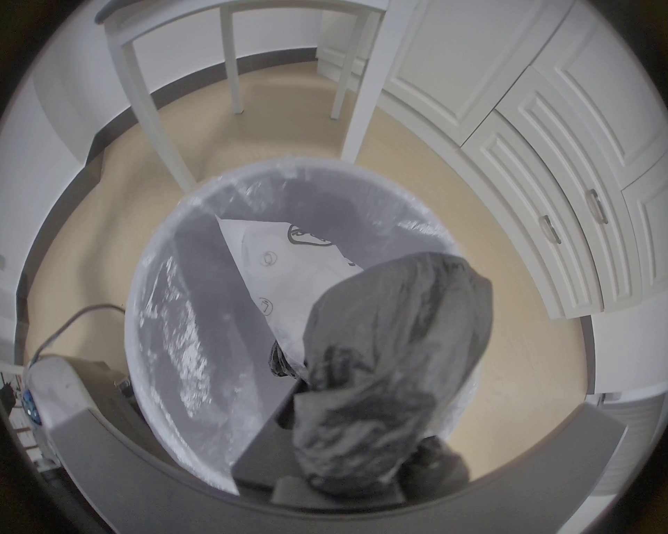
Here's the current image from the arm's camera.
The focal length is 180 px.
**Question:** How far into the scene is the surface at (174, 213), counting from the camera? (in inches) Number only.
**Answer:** 3.3

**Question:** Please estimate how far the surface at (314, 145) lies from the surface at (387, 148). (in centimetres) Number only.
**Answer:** 23.1

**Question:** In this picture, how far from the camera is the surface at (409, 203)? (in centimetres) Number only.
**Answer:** 11.6

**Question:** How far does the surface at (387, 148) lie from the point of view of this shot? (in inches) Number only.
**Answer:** 19.5

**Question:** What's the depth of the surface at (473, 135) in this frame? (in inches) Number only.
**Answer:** 15.6

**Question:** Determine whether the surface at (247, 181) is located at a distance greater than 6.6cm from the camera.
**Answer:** Yep.

